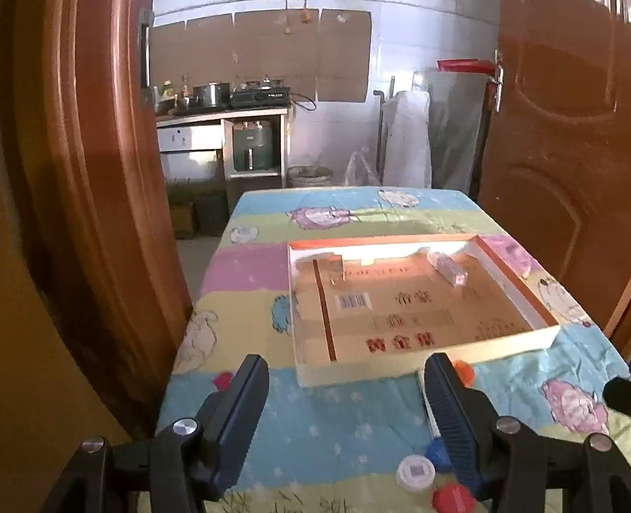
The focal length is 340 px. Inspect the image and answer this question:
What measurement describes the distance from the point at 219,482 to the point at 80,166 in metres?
0.23

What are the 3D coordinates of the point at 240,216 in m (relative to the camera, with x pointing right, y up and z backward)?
(-0.149, 0.080, -0.644)

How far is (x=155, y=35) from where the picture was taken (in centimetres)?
173.0

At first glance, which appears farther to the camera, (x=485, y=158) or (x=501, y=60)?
(x=485, y=158)

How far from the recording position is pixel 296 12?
1745 mm

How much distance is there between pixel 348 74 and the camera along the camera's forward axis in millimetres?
1971

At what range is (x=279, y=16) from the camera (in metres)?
1.75

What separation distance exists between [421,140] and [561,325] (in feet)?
4.36

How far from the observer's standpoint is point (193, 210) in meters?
1.91

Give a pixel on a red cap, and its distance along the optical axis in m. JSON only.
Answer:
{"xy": [453, 501], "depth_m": 0.178}

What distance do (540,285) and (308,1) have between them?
217.4 cm

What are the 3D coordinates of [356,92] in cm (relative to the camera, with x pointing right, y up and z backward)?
(25.1, 110.4, -203.1)

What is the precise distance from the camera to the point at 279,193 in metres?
0.76

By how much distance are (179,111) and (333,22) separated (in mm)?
1130

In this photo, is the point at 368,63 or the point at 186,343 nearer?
the point at 186,343

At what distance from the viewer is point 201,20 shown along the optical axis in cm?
172.2

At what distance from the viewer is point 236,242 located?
54.5 centimetres

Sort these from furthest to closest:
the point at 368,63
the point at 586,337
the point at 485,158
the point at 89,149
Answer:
the point at 368,63 > the point at 485,158 > the point at 586,337 > the point at 89,149
